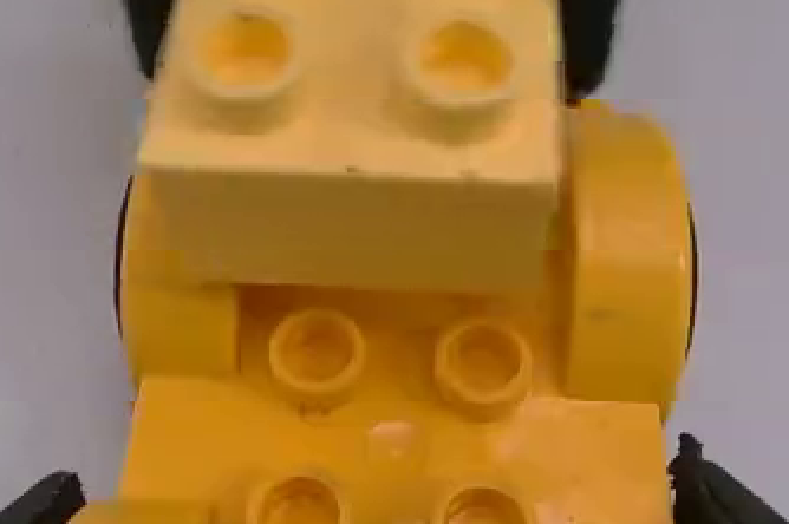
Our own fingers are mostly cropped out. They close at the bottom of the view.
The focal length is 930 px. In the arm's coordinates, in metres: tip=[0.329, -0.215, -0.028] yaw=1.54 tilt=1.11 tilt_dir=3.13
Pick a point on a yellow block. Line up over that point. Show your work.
Yellow block: at (350, 128)
Going straight down, the gripper lands at: (379, 518)
Gap right in the image: about -0.001 m
Gap up in the image: about 0.018 m
Image right, in the arm's axes = (cos(yaw), sin(yaw)) = (cos(1.54), sin(1.54)) = (0.031, 1.000)
Image up, in the arm's axes = (-sin(yaw), cos(yaw)) = (-1.000, 0.031)
Move = gap right * image right + gap up * image up = -0.001 * (0.031, 1.000) + 0.018 * (-1.000, 0.031) = (-0.018, 0.000) m
Target = tip + move = (0.329, -0.215) + (-0.018, 0.000) = (0.311, -0.215) m
Distance to move = sqrt((-0.018)^2 + 0.000^2) = 0.018 m
Lined up to begin with (within 0.02 m)? 0.018 < 0.02, so yes
